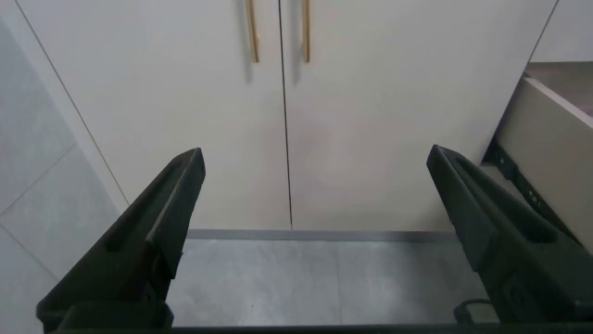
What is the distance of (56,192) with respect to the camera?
581mm

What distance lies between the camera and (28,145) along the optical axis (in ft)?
1.713

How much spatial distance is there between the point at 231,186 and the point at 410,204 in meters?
0.431

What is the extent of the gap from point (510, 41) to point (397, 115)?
0.205 m

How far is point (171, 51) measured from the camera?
1.644ft

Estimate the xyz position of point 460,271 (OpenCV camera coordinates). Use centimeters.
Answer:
(45.7, 27.4, 82.2)

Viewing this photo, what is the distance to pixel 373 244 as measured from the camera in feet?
2.903

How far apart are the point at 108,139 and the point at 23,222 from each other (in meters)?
0.204

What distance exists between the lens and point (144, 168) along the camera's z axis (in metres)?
0.672

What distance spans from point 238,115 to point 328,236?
1.528 ft

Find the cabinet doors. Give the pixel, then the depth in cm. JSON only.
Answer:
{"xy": [372, 121], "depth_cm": 57.9}

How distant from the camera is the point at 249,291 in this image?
79.4 centimetres

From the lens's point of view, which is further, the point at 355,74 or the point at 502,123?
the point at 502,123

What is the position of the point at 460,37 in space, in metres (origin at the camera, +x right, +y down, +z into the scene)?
(0.264, -0.212, 0.474)

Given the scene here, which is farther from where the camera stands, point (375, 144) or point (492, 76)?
point (375, 144)

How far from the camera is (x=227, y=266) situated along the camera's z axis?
0.847 metres

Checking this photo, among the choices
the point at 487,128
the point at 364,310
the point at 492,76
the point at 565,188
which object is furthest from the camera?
the point at 364,310

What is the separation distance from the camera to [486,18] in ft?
1.490
